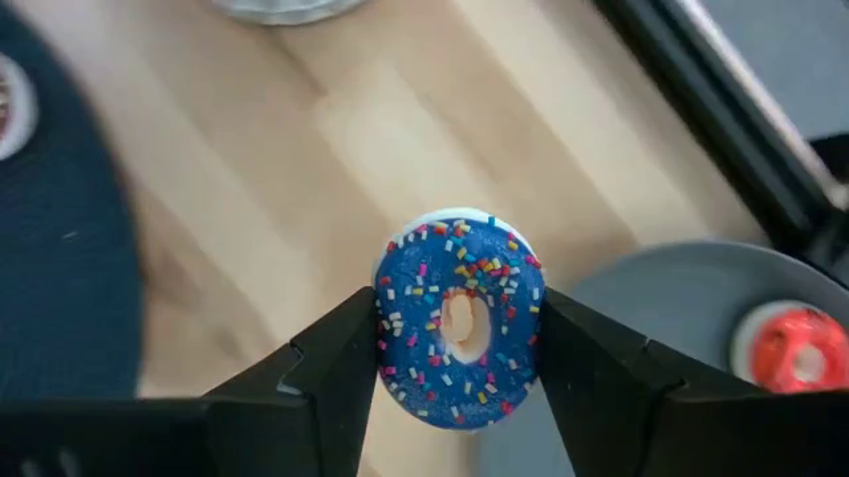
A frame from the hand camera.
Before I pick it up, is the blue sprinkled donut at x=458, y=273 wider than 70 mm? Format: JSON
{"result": false}
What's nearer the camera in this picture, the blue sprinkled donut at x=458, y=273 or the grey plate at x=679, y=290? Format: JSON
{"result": "blue sprinkled donut"}
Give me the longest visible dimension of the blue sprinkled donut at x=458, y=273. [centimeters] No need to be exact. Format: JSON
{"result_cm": 5}
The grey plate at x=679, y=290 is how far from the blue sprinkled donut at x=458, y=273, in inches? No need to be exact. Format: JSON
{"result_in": 6}
